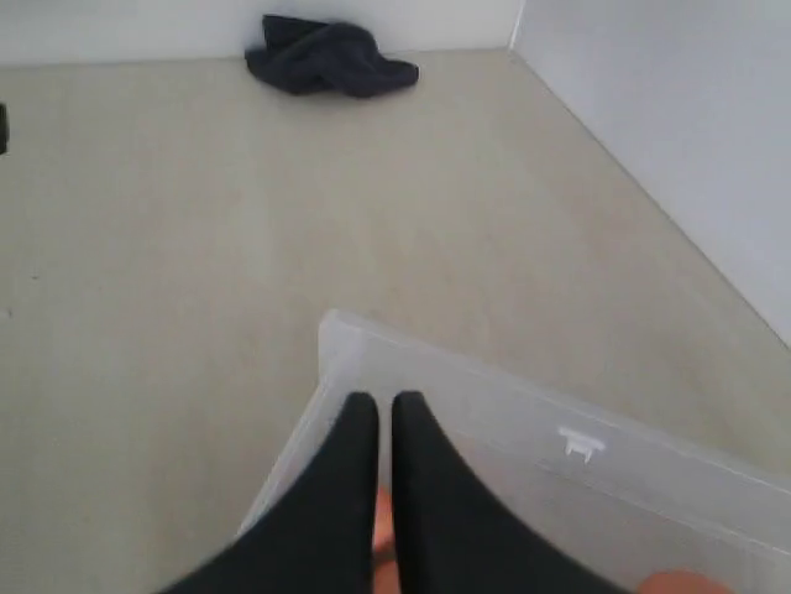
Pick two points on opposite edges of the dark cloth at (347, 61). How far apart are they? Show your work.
Physical span ≈ 22.5 cm
Endpoints: (246, 51), (418, 68)
Span in the image = √((418 - 246)² + (68 - 51)²) = 173 px
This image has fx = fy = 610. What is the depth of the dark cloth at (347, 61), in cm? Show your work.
Distance from the camera = focal length × physical span / span in the image = 610 × 22.5 / 173 = 79.3 cm
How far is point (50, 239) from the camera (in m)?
0.516
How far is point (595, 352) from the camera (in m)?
0.495
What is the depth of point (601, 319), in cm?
52.3
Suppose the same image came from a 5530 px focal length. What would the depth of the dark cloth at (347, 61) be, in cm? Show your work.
Distance from the camera = focal length × physical span / span in the image = 5530 × 22.5 / 173 = 719.2 cm
